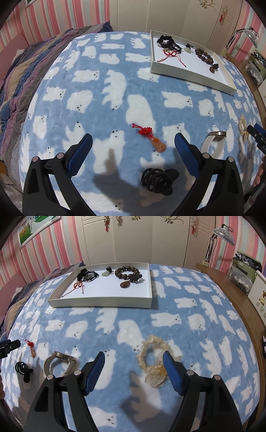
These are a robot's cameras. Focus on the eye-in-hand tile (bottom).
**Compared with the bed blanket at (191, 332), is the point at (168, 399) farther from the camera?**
Nope

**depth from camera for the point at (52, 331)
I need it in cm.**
21.3 cm

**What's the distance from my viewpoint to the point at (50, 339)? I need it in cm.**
19.9 cm

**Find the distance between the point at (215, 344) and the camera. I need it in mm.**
184 mm

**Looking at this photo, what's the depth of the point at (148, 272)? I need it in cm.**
31.5 cm

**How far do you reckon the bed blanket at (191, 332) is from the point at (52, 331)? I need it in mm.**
353 mm

